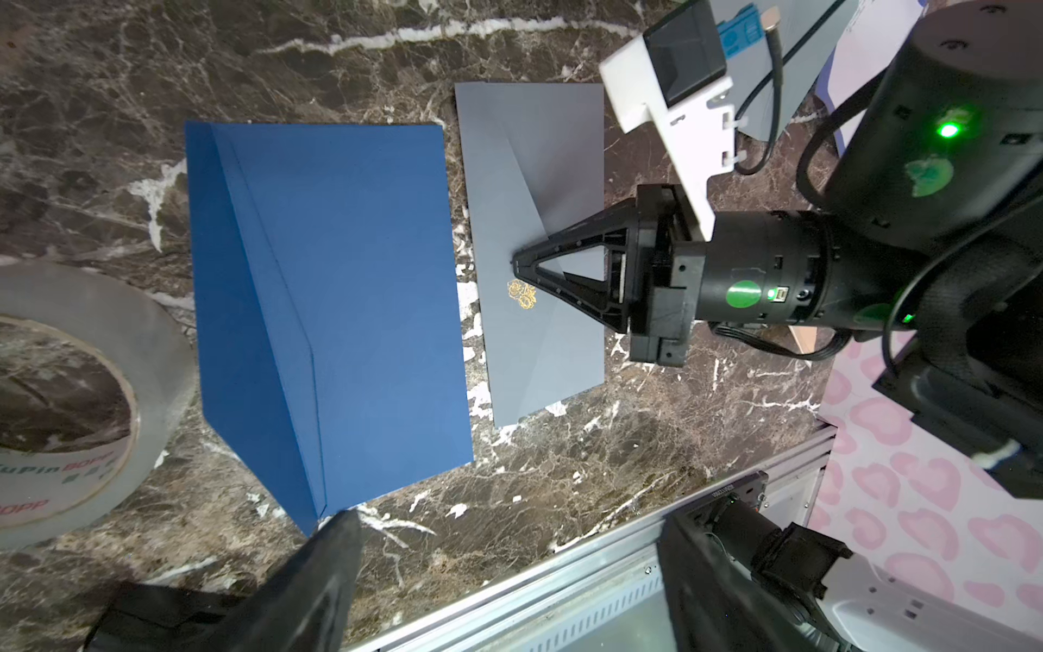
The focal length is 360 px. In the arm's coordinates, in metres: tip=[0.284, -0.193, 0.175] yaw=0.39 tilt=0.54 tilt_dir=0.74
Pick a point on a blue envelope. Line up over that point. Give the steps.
Blue envelope: pixel (331, 347)
Going straight down, the gripper lands at: (384, 343)
Gap right in the picture ≈ -0.030 m
Gap up in the picture ≈ 0.003 m
Picture right, in the arm's axes = (cos(yaw), sin(yaw)) = (cos(0.39), sin(0.39)) = (0.925, 0.380)
Picture up, in the arm's axes = (-sin(yaw), cos(yaw)) = (-0.380, 0.925)
Move = gap right · picture right + gap up · picture up = -0.030 · (0.925, 0.380) + 0.003 · (-0.380, 0.925) = (-0.029, -0.009) m
Goal = tip + move = (0.284, -0.193) + (-0.029, -0.009) = (0.255, -0.202) m
Length of the move = √((-0.029)² + (-0.009)²) = 0.030 m
Lined up before moving (within 0.02 m)? 0.030 ≥ 0.02, so no
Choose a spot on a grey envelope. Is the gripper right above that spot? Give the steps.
Grey envelope: pixel (530, 127)
Going straight down, the gripper lands at: (384, 343)
Gap right in the picture ≈ 0.101 m
Gap up in the picture ≈ 0.123 m
Picture right, in the arm's axes = (cos(yaw), sin(yaw)) = (cos(0.39), sin(0.39)) = (0.925, 0.380)
Picture up, in the arm's axes = (-sin(yaw), cos(yaw)) = (-0.380, 0.925)
Move = gap right · picture right + gap up · picture up = 0.101 · (0.925, 0.380) + 0.123 · (-0.380, 0.925) = (0.047, 0.152) m
Goal = tip + move = (0.284, -0.193) + (0.047, 0.152) = (0.331, -0.041) m
Length of the move = √(0.047² + 0.152²) = 0.159 m
Lined up (within 0.02 m)? 0.159 ≥ 0.02, so no
